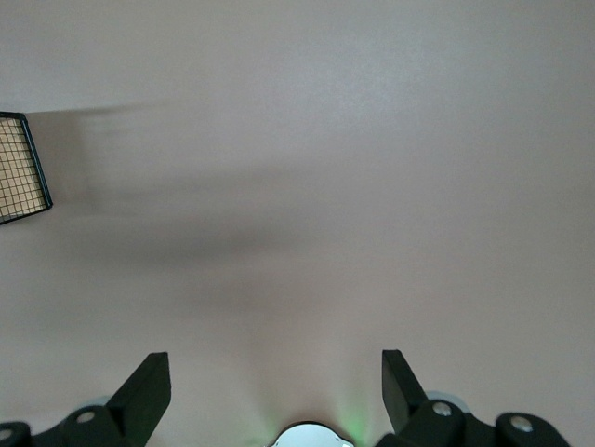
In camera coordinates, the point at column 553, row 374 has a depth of 27.6 inches.
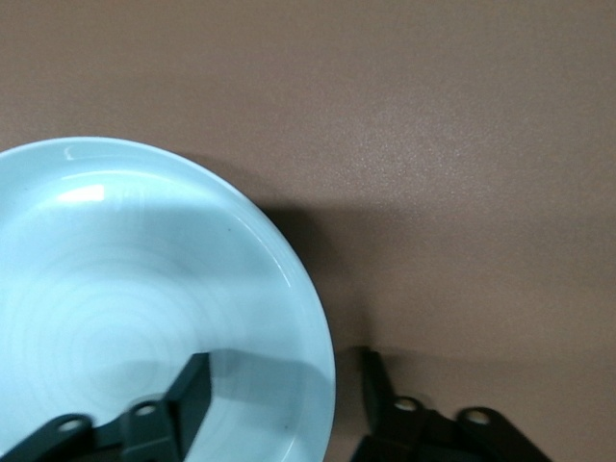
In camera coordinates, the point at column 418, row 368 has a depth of 6.2 inches.
